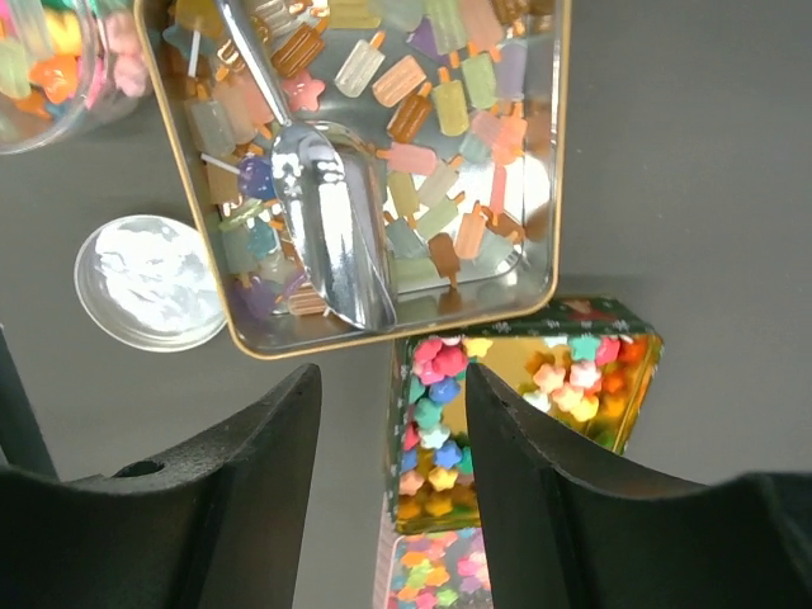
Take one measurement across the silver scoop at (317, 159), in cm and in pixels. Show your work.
True span ≈ 4.9 cm
Edges: (271, 174), (362, 146)
Span in pixels = √((362 − 271)² + (174 − 146)²) = 95 px
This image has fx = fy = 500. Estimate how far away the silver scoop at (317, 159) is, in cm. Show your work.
Depth = focal length × true span / span in pixels = 500 × 4.9 / 95 = 25.8 cm
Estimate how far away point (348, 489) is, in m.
0.41
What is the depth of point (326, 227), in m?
0.25
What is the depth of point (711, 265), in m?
0.37
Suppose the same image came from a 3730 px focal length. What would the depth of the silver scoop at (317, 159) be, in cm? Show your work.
Depth = focal length × true span / span in pixels = 3730 × 4.9 / 95 = 192.4 cm
